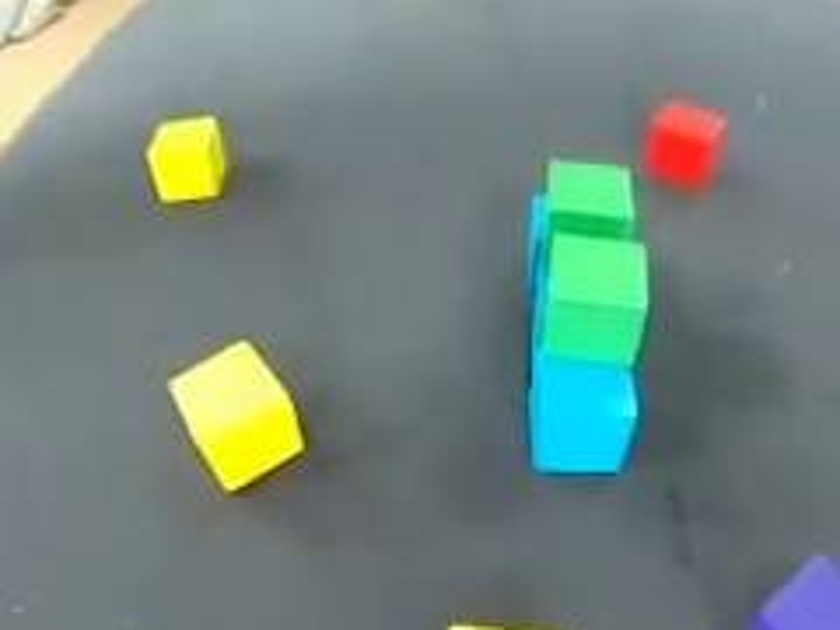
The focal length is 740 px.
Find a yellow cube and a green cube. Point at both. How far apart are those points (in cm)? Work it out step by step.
Yellow cube: pixel (236, 407), depth ≈ 22.2 cm
Green cube: pixel (593, 313), depth ≈ 21.4 cm
Offset in the image plane ≈ 11.2 cm
Depth offset = 22.2 − 21.4 = 0.8 cm
Straight-line distance = √(offset in the image plane² + depth offset²) = √(11.2² + 0.8²) = 11.2 cm
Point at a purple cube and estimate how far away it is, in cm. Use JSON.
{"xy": [820, 628], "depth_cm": 17.6}
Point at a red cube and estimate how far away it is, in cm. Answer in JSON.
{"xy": [687, 131], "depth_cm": 33.2}
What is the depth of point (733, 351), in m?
0.28
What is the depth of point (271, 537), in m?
0.23
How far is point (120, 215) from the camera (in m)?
0.34
